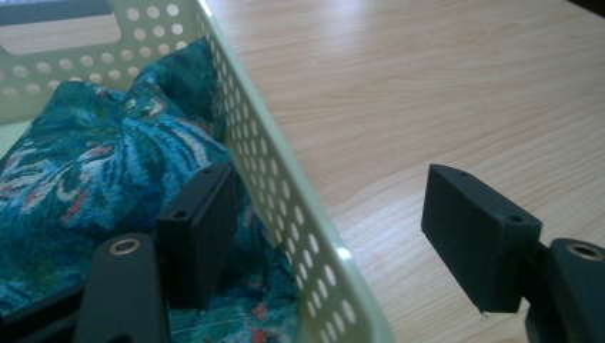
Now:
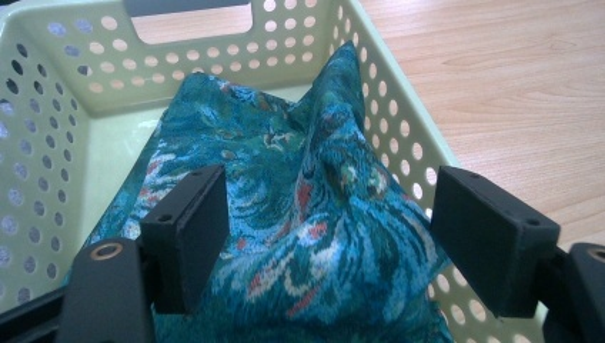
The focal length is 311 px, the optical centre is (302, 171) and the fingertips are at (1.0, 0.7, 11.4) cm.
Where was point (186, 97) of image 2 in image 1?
[60, 103]
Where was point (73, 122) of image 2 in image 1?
out of view
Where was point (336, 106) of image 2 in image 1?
[146, 67]
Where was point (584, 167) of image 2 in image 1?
[433, 132]
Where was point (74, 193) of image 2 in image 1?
out of view
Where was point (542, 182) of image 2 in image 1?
[400, 146]
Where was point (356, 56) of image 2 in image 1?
[206, 47]
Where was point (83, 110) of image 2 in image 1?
out of view
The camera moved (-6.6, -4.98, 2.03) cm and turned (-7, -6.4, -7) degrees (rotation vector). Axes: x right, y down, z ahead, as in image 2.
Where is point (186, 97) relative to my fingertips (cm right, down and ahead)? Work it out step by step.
Same point in image 1: (60, 103)
Lens distortion: small
Without the rotation = (60, 103) rotated by (7, 6.4, 7) degrees = (115, 42)
Shift in x = 115 − 186 = -71 px
Pixels from centre = 115 − 302 = -187 px
Depth = (focal length × move right − pixels from centre × move ahead) ÷ shift = (311 × (-6.6) − (-187) × 2.03) ÷ (-71) = (-2052.6 − (-379.61)) ÷ (-71) = -1672.99 ÷ (-71) = 23.6 cm
Right of the camera = (x − centre x) × depth ÷ focal length = (186 − 302) × 23.6 ÷ 311 = -8.8 cm
Down from the camera = (y − centre y) × depth ÷ focal length = (97 − 171) × 23.6 ÷ 311 = -5.6 cm
Offset = (right, down, depth) − fingertips = (-8.8, -5.6, 23.6) − (1.0, 0.7, 11.4) = (-9.8, -6.3, 12.2) cm
Between the fingers? no
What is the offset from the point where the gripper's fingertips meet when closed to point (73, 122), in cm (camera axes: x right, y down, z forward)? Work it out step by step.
Same point in image 1: out of view, so can't triangulate
Depth ≈ 21.5 cm
Right of the camera ≈ -16.0 cm
Down from the camera ≈ -3.4 cm
Offset = (right, down, depth) − fingertips = (-16.0, -3.4, 21.5) − (1.0, 0.7, 11.4) = (-17.0, -4.1, 10.1) cm
Between the fingers? no
